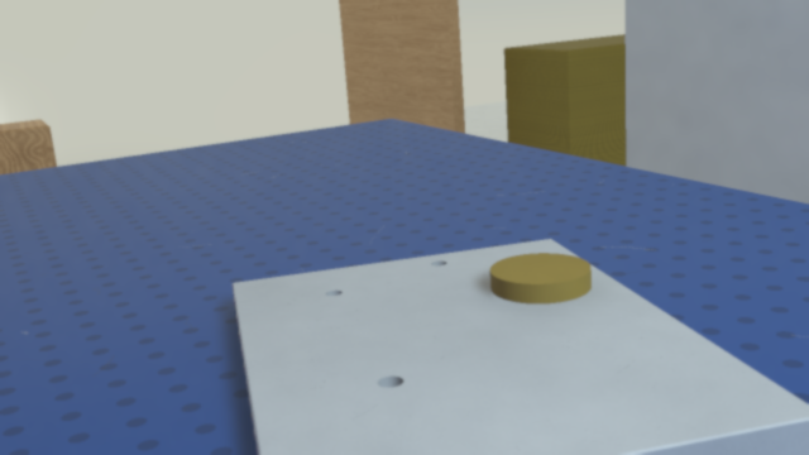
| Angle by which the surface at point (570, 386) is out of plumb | 90° |
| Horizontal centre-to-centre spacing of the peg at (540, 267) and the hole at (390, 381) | 8.5 cm |
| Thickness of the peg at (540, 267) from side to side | 3.4 cm |
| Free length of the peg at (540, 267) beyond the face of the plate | 0.7 cm |
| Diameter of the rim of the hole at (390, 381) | 0.7 cm |
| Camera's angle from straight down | 75° |
